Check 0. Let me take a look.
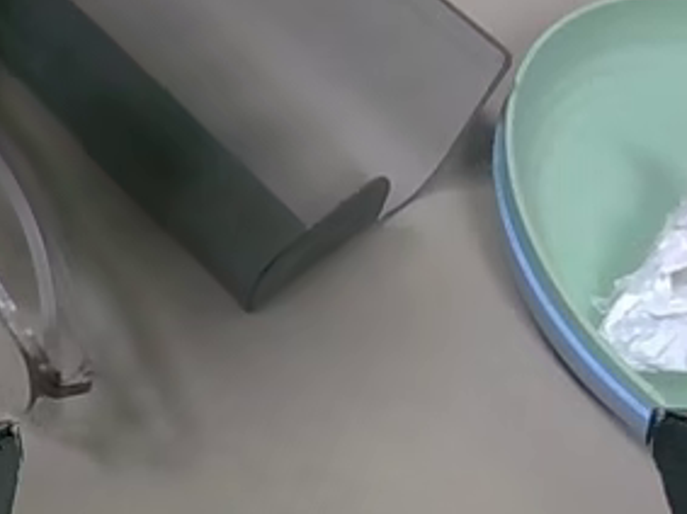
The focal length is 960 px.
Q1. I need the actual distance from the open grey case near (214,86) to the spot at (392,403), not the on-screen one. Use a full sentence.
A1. The open grey case near (214,86) and the spot at (392,403) are 4.3 in apart.

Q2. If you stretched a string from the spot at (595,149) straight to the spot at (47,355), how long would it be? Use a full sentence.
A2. distance from the spot at (595,149) to the spot at (47,355) is roughly 7.3 in

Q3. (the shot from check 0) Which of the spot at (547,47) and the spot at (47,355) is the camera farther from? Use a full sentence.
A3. When the spot at (547,47) and the spot at (47,355) are compared by camera distance, the farther is the spot at (547,47).

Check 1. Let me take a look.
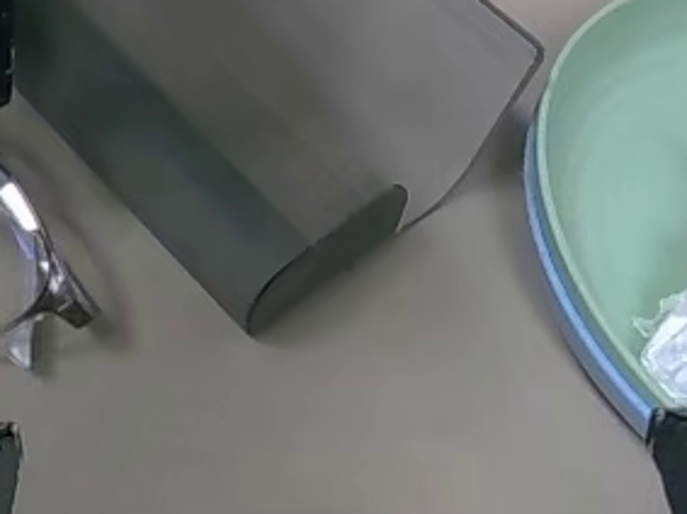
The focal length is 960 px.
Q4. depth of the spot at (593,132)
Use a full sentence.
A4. Seen from the camera, the spot at (593,132) lies at a depth of 11.4 in.

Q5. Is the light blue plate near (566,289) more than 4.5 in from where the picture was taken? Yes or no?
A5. Yes

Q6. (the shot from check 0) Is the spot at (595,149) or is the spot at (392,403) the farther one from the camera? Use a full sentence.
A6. Measured from the camera, the farther of the spot at (595,149) and the spot at (392,403) is the spot at (595,149).

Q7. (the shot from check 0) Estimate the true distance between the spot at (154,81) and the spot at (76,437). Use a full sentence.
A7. Measured in 3D, the distance from the spot at (154,81) to the spot at (76,437) is 4.1 in.

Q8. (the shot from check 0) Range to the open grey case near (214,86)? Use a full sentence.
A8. The open grey case near (214,86) has a depth from the camera of 11.3 in.

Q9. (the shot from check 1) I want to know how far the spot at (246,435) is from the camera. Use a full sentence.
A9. The camera is separated from the spot at (246,435) by 8.6 in.

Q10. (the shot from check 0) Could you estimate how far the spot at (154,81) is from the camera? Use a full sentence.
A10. The camera is separated from the spot at (154,81) by 10.5 in.

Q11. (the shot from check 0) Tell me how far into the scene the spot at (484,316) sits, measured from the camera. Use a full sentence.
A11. The camera sees the spot at (484,316) at a depth of 10.8 in.

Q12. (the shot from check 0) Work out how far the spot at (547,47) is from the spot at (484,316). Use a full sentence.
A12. In the real scene, the spot at (547,47) and the spot at (484,316) are separated by 3.6 in, point to point.

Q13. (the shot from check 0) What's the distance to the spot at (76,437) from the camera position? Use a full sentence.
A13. The scene depth at the spot at (76,437) is 8.7 in.

